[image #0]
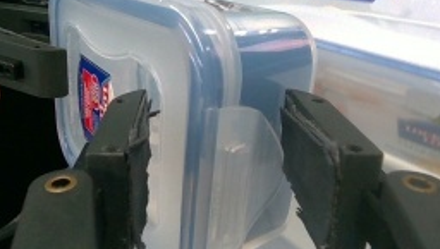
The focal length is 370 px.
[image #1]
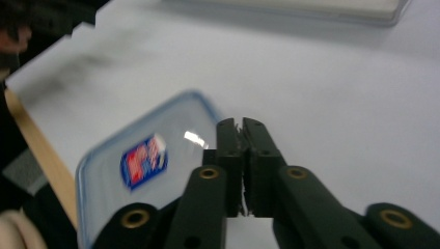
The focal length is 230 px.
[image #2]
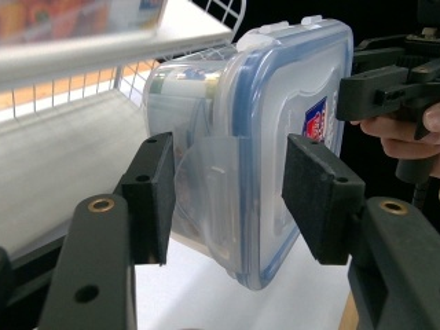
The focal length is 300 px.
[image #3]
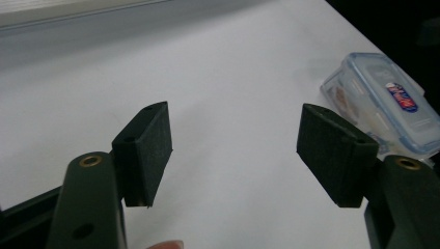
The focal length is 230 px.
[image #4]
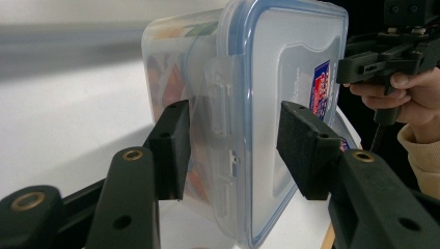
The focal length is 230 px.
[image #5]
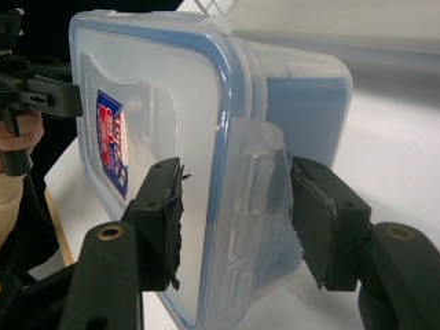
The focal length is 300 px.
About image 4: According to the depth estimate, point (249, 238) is 0.132 m from the camera.
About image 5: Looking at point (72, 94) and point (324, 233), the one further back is point (72, 94).
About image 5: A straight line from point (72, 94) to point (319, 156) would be 0.176 m long.
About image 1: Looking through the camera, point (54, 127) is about 0.320 m away.
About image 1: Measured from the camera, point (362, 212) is 0.150 m away.
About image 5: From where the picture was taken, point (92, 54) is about 0.207 m away.
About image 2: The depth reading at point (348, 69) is 0.188 m.
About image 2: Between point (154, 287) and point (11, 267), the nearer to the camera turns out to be point (11, 267).
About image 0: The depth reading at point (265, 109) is 0.100 m.
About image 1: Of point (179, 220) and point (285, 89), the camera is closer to point (179, 220).
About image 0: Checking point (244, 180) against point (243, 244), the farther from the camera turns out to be point (243, 244).
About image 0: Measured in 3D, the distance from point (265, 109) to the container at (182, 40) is 0.029 m.
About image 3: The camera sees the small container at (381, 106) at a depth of 0.221 m.
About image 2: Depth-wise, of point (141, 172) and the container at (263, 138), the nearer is point (141, 172).
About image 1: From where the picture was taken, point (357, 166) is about 0.167 m away.
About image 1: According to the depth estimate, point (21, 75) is 0.449 m from the camera.
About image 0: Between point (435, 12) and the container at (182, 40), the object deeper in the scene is point (435, 12).
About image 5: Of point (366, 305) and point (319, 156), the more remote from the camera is point (319, 156).
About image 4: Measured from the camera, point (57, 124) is 0.157 m away.
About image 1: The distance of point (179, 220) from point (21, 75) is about 0.567 m.
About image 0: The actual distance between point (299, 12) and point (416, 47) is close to 0.064 m.
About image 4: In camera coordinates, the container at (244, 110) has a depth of 0.099 m.
